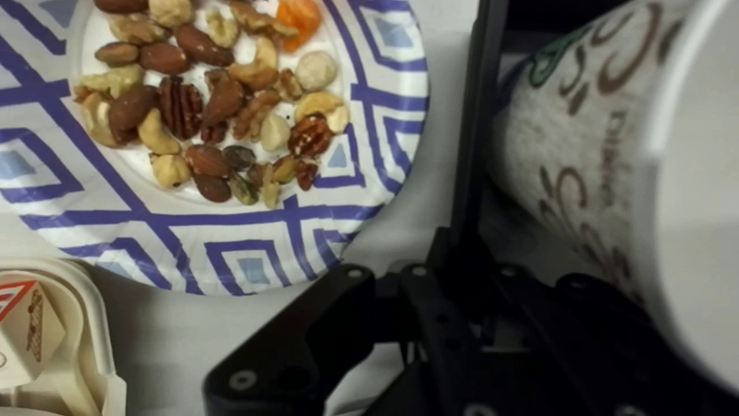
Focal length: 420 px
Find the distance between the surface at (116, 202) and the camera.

Estimated at 162 millimetres.

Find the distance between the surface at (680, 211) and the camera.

Estimated at 63 millimetres.

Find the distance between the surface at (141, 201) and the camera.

Estimated at 169 millimetres.

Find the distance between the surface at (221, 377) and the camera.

Estimated at 85 millimetres.

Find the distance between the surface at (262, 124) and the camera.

Estimated at 172 millimetres.

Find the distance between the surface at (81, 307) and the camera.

Estimated at 185 millimetres.

